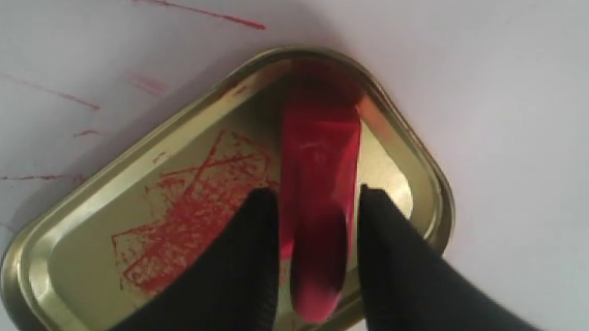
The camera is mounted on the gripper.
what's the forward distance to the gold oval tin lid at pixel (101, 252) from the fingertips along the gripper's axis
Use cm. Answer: 3.5 cm
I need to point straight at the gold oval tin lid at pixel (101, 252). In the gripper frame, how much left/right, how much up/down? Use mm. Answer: left 68 mm / down 34 mm
